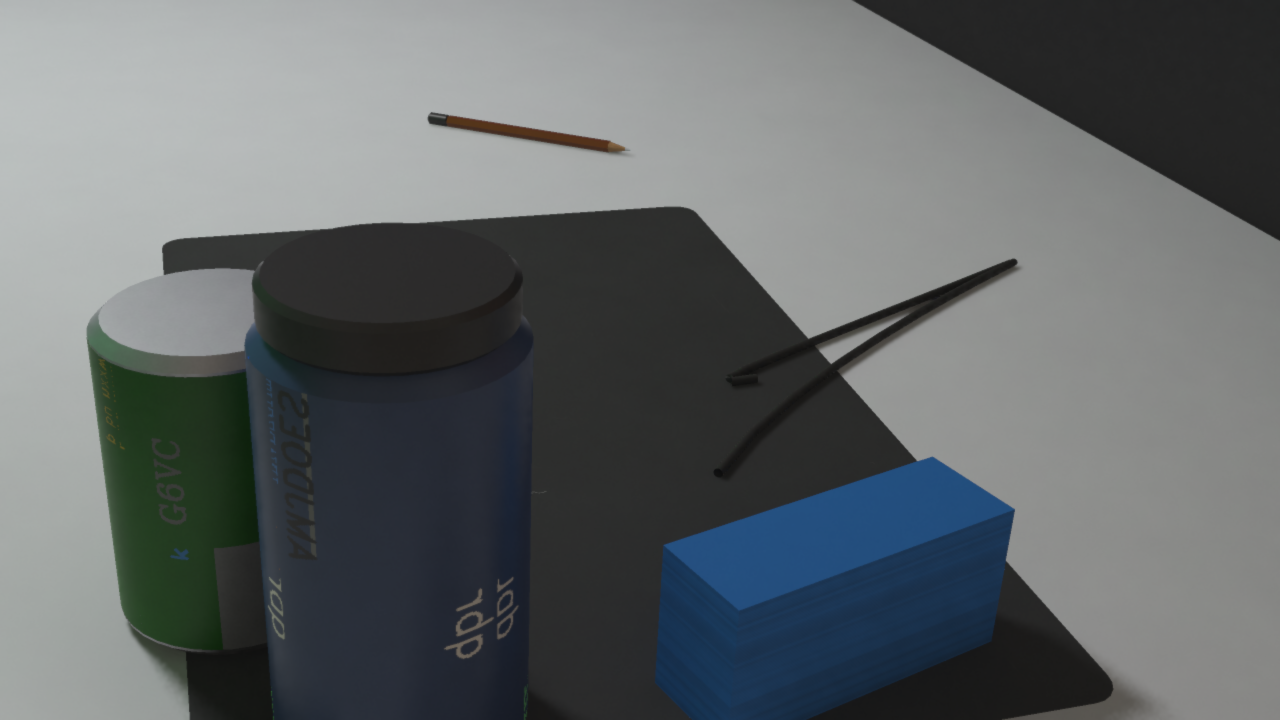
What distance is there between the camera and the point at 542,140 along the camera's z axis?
0.99 metres

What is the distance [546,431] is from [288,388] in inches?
10.40

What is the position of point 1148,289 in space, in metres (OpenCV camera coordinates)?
(0.271, -0.038, 0.818)

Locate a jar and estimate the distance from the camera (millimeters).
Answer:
(393, 474), 396 millimeters

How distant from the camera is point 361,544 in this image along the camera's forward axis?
406mm

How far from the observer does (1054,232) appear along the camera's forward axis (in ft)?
2.91

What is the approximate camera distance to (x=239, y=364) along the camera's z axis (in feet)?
1.51

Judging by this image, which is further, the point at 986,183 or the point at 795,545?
the point at 986,183

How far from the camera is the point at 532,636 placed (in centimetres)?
52.3

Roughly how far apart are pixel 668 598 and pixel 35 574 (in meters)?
0.23

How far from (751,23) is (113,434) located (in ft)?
2.98

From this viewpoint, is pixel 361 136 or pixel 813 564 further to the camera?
pixel 361 136

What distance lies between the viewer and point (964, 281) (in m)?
0.81

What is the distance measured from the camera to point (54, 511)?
579mm

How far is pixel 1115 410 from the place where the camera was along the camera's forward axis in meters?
0.69

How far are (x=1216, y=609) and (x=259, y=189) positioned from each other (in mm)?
577

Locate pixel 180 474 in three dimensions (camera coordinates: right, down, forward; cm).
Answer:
(-14.1, 3.5, 47.1)

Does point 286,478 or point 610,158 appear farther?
point 610,158
